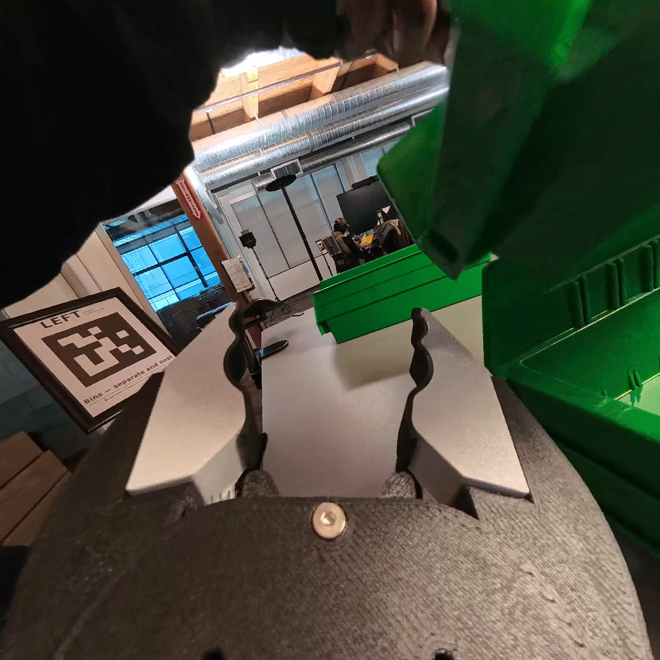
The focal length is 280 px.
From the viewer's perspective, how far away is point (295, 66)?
3849mm

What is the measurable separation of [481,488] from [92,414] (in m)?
0.711

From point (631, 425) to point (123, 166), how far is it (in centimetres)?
24.8

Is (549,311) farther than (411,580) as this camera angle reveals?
Yes

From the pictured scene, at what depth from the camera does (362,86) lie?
4.393m

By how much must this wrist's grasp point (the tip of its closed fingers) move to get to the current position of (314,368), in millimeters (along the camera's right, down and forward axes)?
(-23, 75, 280)

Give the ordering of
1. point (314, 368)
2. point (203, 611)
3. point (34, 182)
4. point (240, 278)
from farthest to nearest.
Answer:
point (240, 278) → point (314, 368) → point (34, 182) → point (203, 611)

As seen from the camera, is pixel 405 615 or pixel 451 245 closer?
pixel 405 615

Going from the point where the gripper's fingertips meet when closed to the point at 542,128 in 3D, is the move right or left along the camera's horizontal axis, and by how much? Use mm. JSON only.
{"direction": "right", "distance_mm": 46}

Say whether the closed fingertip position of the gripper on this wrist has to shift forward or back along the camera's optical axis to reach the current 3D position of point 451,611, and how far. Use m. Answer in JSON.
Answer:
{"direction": "back", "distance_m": 0.112}

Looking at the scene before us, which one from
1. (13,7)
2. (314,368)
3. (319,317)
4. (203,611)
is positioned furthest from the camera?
(319,317)

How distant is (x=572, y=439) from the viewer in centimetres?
11.1

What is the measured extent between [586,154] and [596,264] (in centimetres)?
10.9

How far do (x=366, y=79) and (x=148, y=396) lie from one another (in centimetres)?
642.3

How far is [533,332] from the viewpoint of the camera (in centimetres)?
14.0

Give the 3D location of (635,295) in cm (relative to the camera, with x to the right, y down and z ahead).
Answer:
(16.4, -1.9, 14.9)

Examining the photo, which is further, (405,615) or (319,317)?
(319,317)

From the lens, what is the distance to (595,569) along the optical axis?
49mm

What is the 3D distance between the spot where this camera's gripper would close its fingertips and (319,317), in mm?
312

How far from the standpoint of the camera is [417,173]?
0.411 ft

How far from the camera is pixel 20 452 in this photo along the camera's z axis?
5.500 ft

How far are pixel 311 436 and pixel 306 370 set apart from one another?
16.3 cm

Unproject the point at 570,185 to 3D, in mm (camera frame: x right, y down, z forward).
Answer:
(55, -33, 63)

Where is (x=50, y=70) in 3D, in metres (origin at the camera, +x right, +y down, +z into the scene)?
(-0.117, -0.109, 0.116)

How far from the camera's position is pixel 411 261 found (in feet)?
1.377

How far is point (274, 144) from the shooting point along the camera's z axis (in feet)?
15.144
